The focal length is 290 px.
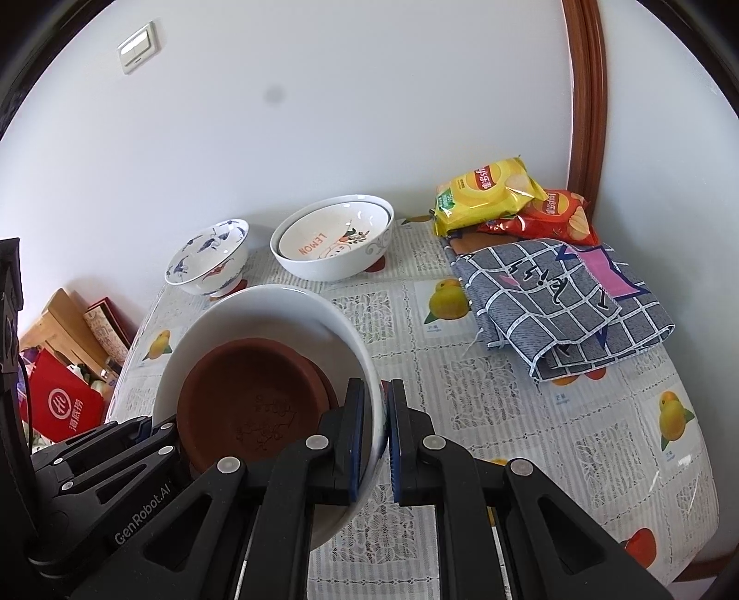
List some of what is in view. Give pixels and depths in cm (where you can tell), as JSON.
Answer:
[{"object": "red bag", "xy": [60, 406]}, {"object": "clay bowl", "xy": [254, 397], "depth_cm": 12.7}, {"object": "folded checked cloth", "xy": [564, 300], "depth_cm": 29.0}]

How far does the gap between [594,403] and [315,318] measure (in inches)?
11.57

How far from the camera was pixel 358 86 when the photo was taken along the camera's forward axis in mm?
356

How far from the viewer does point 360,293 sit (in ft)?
1.290

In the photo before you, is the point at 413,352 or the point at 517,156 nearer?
the point at 413,352

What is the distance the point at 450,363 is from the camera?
0.986 feet

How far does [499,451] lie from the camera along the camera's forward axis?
22.6cm

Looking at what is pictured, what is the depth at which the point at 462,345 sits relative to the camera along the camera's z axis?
1.024 ft

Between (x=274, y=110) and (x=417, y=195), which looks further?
(x=417, y=195)

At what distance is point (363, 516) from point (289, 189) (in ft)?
1.699

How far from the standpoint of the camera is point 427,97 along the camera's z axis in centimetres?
37.5

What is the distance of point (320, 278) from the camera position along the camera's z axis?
15.46 inches

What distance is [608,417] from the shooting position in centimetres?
21.2

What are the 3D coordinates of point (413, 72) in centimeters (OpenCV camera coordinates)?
(6.2, -40.1, 34.1)

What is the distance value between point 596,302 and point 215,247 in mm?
649

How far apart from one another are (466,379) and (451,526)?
25.1cm

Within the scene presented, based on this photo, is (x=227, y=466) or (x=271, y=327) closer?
(x=227, y=466)

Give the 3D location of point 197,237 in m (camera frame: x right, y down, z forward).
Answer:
(-0.357, -0.155, 0.476)
